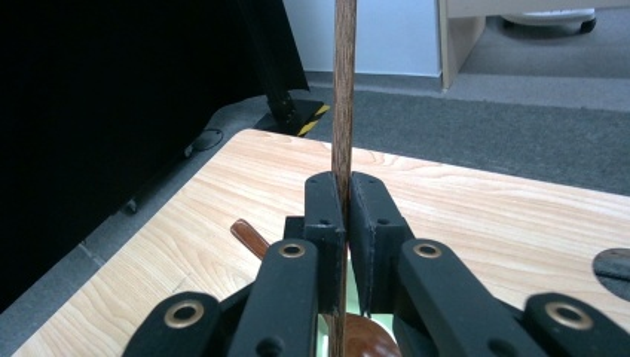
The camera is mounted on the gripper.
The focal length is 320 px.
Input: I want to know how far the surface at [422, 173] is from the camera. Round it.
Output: 40 cm
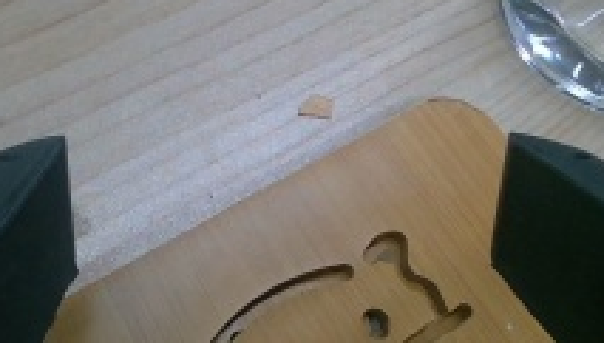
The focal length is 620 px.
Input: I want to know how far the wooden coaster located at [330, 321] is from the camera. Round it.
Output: 13 cm
